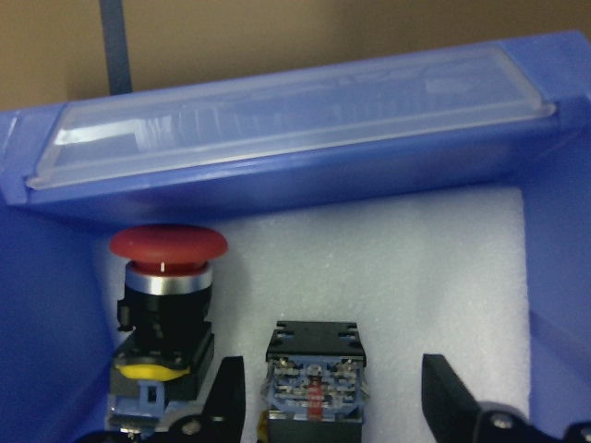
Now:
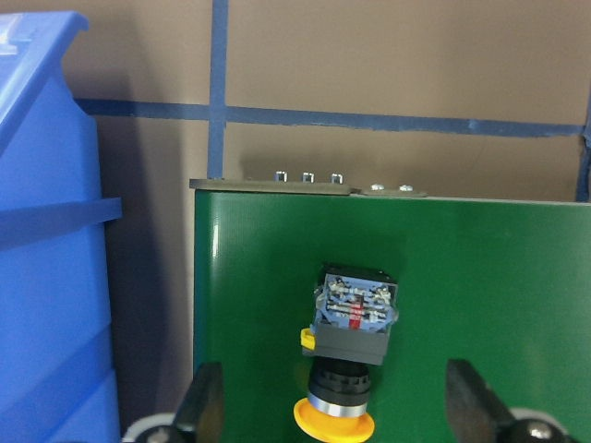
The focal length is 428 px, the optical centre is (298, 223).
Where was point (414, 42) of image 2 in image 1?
out of view
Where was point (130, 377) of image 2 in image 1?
out of view
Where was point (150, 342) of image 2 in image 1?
out of view
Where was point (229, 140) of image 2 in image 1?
out of view
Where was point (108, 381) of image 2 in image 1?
out of view
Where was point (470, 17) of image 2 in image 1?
out of view
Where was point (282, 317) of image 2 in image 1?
out of view
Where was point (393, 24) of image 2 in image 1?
out of view
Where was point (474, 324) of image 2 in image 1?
out of view
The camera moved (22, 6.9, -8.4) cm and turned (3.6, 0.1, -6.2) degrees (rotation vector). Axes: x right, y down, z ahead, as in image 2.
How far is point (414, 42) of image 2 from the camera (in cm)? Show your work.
Match in image 1: out of view, so can't triangulate
Depth by eye ≈ 27.1 cm
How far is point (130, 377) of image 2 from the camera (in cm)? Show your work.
Match in image 1: out of view, so can't triangulate
Depth by eye ≈ 29.7 cm
